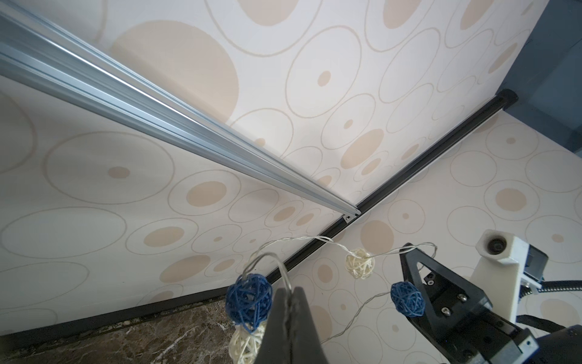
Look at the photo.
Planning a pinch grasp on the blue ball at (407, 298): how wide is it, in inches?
I'd estimate 1.0 in.
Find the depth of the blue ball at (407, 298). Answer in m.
Roughly 0.188 m.
